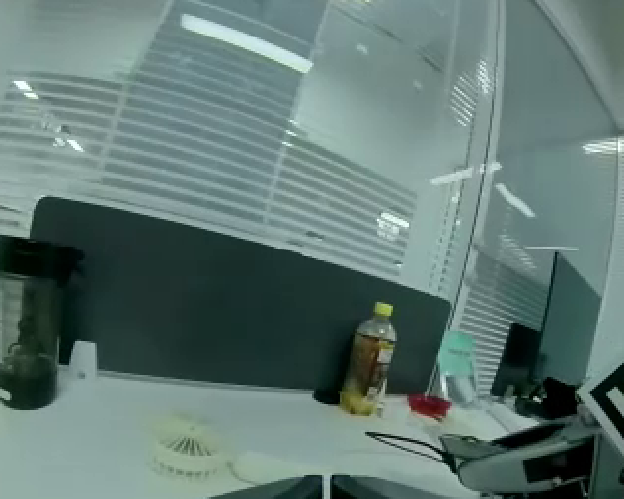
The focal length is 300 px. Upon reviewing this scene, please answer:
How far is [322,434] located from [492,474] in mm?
260

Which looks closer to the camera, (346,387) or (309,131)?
(346,387)

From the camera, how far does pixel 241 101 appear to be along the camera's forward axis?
546mm

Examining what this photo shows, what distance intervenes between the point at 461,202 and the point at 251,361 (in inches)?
25.90

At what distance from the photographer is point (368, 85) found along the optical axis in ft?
2.160

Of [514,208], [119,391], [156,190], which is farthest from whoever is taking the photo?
[514,208]

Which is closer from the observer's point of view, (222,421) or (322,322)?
(222,421)

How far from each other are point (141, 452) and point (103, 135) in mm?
484

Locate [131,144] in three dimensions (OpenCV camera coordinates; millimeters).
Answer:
(-295, -187, 469)

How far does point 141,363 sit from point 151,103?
433mm

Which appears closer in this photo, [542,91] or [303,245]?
[303,245]

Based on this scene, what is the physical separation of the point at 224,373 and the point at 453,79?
3.011ft

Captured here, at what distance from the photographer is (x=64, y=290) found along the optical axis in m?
0.301

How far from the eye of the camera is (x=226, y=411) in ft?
1.238

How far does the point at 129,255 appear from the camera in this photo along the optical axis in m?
0.400

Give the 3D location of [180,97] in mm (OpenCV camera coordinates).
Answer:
(-224, -274, 504)

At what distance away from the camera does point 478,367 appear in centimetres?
74.1

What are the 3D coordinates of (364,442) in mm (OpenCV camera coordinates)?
(77, 276, 364)

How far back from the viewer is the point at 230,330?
45.4 cm

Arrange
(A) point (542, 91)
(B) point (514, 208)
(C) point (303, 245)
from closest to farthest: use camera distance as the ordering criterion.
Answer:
(C) point (303, 245) → (B) point (514, 208) → (A) point (542, 91)

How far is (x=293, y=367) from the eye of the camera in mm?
496

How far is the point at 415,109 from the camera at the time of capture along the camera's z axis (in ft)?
2.330

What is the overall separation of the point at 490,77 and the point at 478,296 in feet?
2.188
